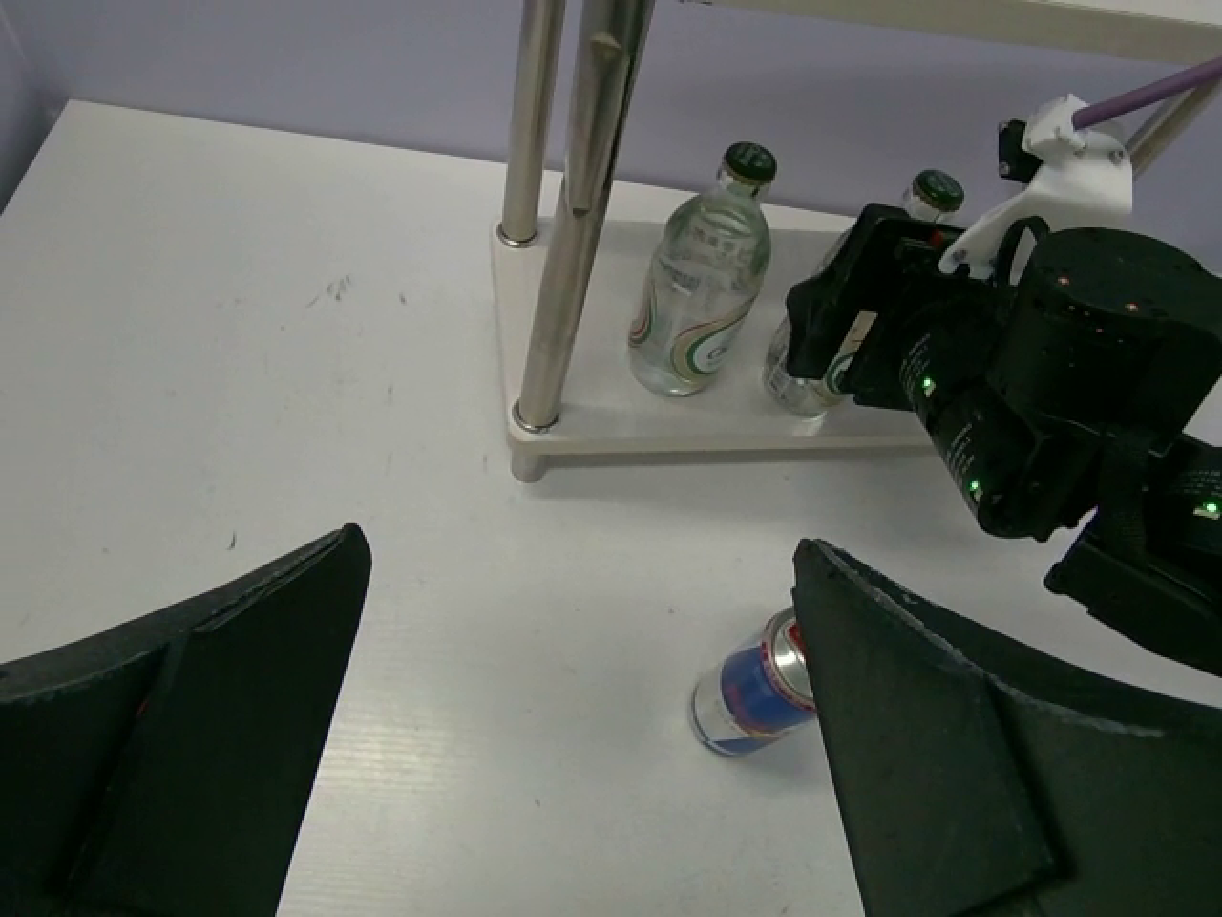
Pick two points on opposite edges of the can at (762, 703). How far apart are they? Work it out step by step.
Actual size ~ 4.8 cm
Edges: (733, 653), (782, 737)
Apparent size = sqrt((782 - 733)**2 + (737 - 653)**2) = 97 px
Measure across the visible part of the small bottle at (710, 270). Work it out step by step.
Actual size ~ 6.1 cm
Edges: (658, 249), (759, 290)
Apparent size = sqrt((759 - 658)**2 + (290 - 249)**2) = 109 px
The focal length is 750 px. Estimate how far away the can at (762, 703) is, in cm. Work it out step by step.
Distance from the camera = focal length * actual size / apparent size = 750 * 4.8 / 97 = 37.1 cm
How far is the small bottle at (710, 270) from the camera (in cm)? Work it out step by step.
Distance from the camera = focal length * actual size / apparent size = 750 * 6.1 / 109 = 42.0 cm
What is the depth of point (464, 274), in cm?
60.3
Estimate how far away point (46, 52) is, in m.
0.587
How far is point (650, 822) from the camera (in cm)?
42.3
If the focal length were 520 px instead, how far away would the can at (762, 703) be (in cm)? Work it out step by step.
Distance from the camera = focal length * actual size / apparent size = 520 * 4.8 / 97 = 25.7 cm
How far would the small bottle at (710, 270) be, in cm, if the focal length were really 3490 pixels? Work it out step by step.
Distance from the camera = focal length * actual size / apparent size = 3490 * 6.1 / 109 = 195.3 cm
